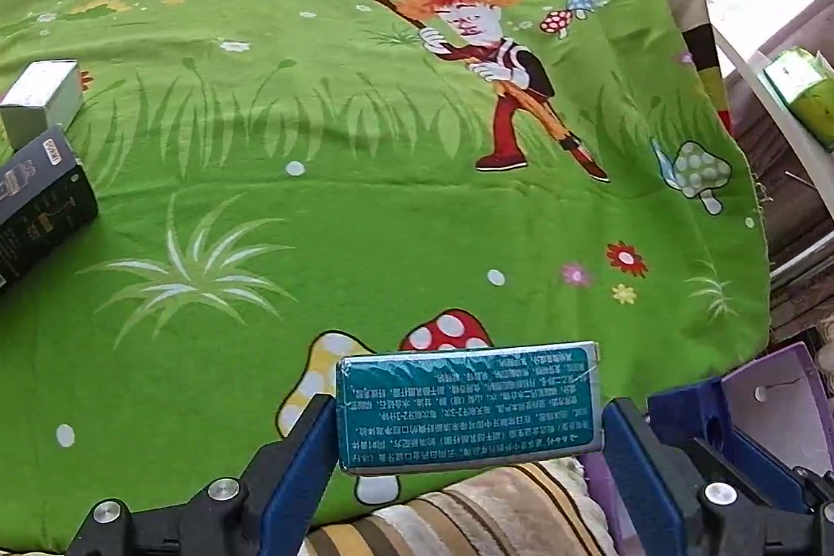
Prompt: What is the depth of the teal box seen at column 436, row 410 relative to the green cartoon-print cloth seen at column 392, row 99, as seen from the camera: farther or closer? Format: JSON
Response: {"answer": "closer"}

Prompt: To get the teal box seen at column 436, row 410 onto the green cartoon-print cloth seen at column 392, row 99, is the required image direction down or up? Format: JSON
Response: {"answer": "up"}

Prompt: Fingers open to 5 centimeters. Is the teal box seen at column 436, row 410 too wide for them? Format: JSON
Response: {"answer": false}

